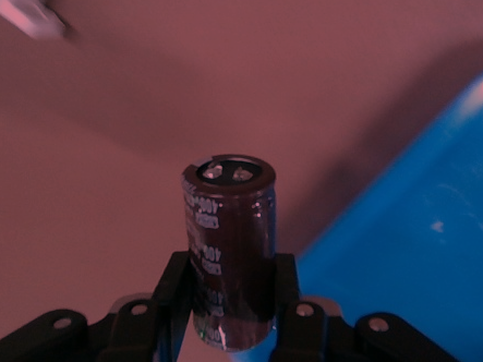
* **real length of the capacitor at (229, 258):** 2.6 in
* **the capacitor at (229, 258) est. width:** 1.1 in
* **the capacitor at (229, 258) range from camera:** 5.2 in
